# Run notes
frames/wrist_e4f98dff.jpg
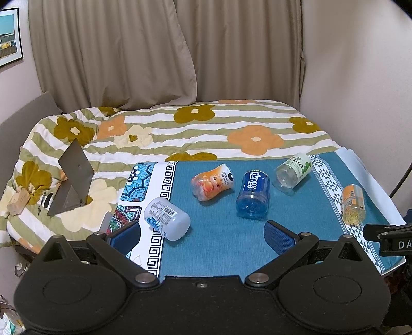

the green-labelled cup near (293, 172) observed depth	0.404m.
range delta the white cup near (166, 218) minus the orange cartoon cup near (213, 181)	-0.071m.
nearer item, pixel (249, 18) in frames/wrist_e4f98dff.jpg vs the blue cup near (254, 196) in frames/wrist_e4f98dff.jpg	The blue cup near (254, 196) in frames/wrist_e4f98dff.jpg.
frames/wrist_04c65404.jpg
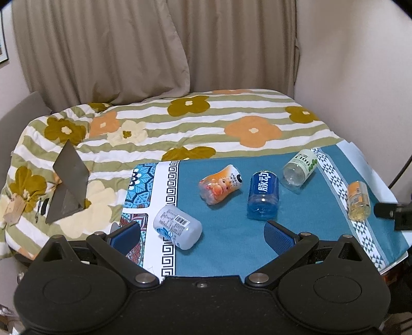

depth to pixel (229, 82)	1.389m.
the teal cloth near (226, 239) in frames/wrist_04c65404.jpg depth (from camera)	0.357m.
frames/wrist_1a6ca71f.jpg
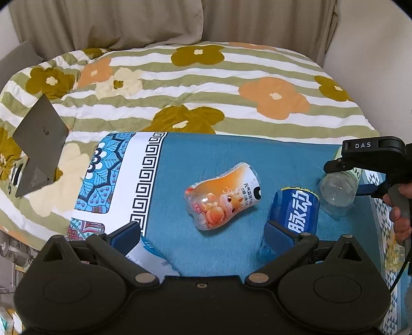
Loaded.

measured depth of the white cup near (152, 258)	0.181m.
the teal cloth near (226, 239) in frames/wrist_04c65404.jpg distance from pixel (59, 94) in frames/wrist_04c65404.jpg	1.674m.
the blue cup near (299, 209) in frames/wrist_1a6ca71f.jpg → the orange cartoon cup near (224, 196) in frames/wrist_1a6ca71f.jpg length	0.086m.
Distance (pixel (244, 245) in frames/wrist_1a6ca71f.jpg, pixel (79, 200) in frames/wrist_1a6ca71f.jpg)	0.257m.
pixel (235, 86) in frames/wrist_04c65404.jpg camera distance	1.412m.
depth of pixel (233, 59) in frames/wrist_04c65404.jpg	1.252m.
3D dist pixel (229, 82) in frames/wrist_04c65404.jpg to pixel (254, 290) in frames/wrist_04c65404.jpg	1.573m.
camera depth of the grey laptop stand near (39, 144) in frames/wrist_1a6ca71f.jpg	0.431m.
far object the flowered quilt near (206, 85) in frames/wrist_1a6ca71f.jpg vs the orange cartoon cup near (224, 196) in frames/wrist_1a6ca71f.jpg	The flowered quilt.
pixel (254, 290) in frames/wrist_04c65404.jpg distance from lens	0.055m.
